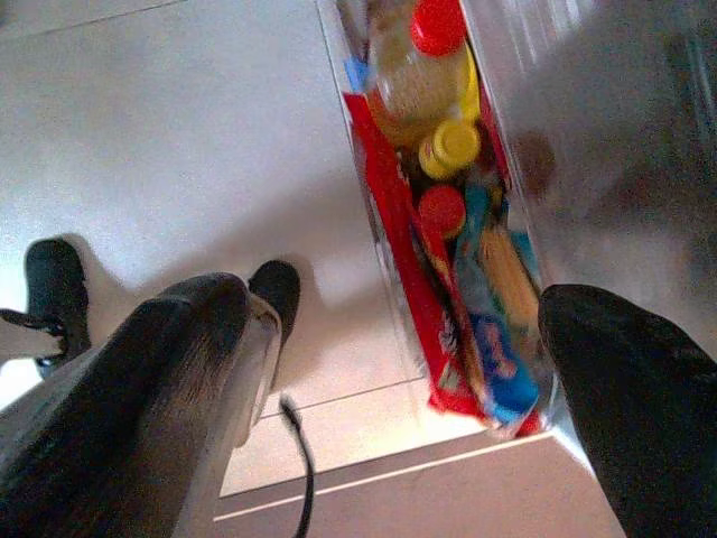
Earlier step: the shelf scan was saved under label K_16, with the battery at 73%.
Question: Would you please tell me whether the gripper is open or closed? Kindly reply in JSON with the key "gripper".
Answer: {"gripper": "open"}

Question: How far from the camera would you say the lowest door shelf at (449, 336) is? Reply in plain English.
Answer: The lowest door shelf at (449, 336) sits 13.1in from the camera.

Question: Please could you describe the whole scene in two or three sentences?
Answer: The camera looks down on a narrow container holding bottles or jars with red and yellow caps, along with red and blue packets. To the left is a light tiled floor where someone's dark footwear can be seen. Dark gripper fingers appear at the lower left and lower right, and the image is somewhat blurry.

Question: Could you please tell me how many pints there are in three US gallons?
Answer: There are 24 US pints in three US gallons.

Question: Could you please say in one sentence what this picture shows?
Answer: It shows a downward view of a narrow shelf or bin filled with bottles and colourful packets, above a pale tiled floor.

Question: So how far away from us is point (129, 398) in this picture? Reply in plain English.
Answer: Point (129, 398) has a depth from the camera of 2.3in.

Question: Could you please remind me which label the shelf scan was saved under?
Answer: The shelf scan was saved under the label K_16.

